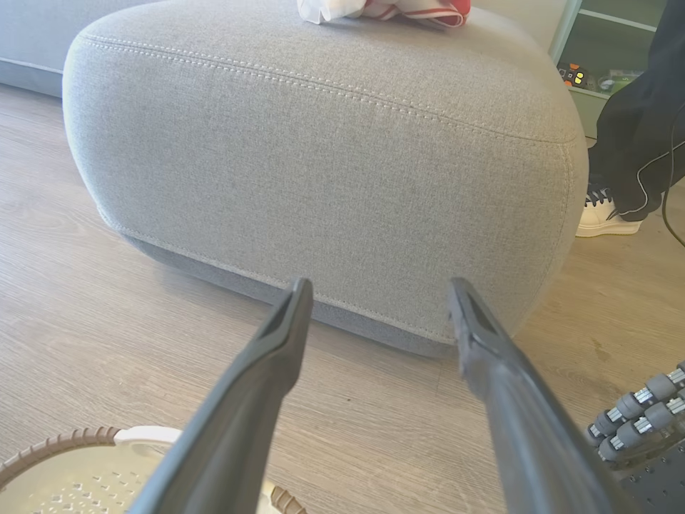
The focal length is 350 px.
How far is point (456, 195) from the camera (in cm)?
28.4
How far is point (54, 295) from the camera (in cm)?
46.4
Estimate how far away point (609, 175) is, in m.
0.808
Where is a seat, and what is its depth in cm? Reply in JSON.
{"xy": [321, 158], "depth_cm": 29.8}
